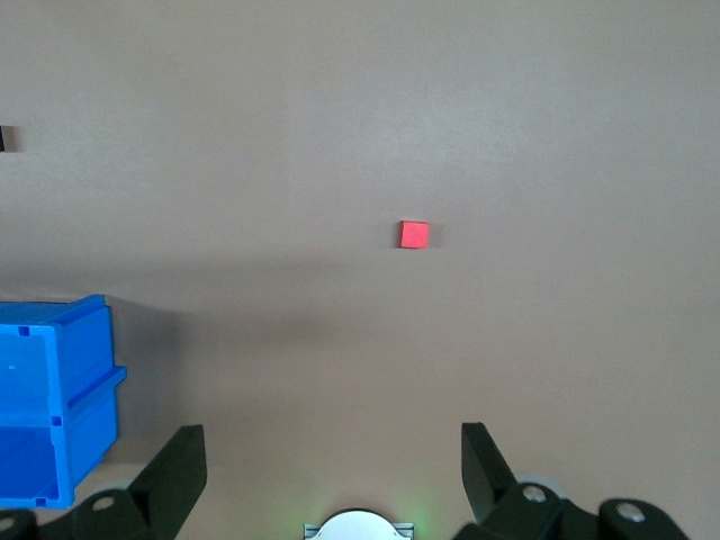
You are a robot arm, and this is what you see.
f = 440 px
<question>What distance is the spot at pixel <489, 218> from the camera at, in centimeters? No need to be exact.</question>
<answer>Approximately 63 centimeters.</answer>
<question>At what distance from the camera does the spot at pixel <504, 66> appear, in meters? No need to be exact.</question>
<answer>0.59 meters.</answer>
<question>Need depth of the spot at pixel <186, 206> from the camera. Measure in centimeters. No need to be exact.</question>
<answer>Maybe 63 centimeters.</answer>
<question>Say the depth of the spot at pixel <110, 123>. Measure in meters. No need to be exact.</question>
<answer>The camera is 0.61 meters from the spot at pixel <110, 123>.</answer>
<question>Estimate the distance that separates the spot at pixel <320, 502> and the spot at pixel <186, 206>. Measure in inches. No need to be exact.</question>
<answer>The distance is about 21 inches.</answer>
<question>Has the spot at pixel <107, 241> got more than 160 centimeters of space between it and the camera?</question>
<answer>no</answer>
